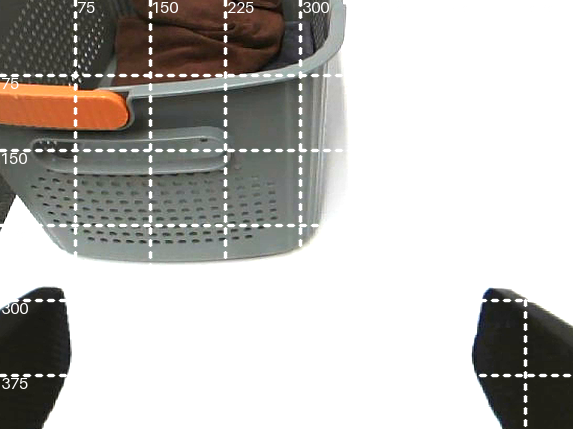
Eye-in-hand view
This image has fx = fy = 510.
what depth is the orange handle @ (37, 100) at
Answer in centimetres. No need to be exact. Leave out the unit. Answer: 25
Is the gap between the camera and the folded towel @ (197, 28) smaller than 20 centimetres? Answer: no
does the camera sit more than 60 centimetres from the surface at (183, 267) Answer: no
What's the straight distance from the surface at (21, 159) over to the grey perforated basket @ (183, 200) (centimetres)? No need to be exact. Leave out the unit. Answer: 10
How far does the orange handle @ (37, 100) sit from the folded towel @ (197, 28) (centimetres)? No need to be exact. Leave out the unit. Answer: 27
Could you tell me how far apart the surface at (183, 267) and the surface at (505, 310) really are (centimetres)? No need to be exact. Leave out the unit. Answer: 31
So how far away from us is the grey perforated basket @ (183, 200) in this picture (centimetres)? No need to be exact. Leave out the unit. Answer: 33
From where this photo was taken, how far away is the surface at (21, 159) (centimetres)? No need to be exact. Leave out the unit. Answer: 30
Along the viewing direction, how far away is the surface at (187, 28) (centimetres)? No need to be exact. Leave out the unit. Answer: 49
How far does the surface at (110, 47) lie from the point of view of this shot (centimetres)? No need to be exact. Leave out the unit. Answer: 53
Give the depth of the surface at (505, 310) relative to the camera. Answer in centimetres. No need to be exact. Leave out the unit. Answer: 11
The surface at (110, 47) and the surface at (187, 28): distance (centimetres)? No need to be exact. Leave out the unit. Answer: 10
